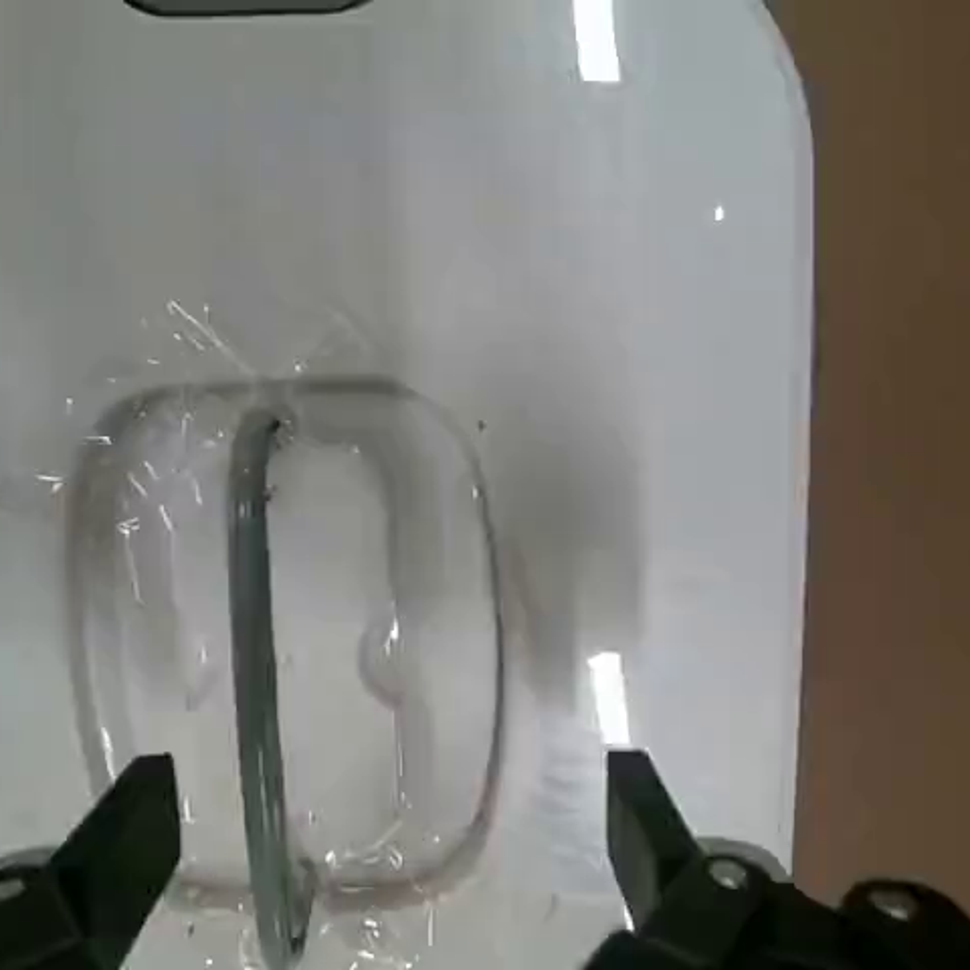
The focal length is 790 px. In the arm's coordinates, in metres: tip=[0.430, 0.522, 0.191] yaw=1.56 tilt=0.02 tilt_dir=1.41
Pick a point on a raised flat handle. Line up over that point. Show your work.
Raised flat handle: at (255, 667)
Spot straight below the gripper: (401, 719)
Gap right in the picture ≈ -0.032 m
Gap up in the picture ≈ 0.013 m
Picture right, in the arm's axes = (cos(yaw), sin(yaw)) = (cos(1.56), sin(1.56)) = (0.011, 1.000)
Picture up, in the arm's axes = (-sin(yaw), cos(yaw)) = (-1.000, 0.011)
Move = gap right × picture right + gap up × picture up = -0.032 × (0.011, 1.000) + 0.013 × (-1.000, 0.011) = (-0.013, -0.032) m
Goal = tip + move = (0.430, 0.522) + (-0.013, -0.032) = (0.417, 0.490) m
Distance to move = √((-0.013)² + (-0.032)²) = 0.035 m
Already lined up (within 0.02 m)? 0.035 ≥ 0.02, so no
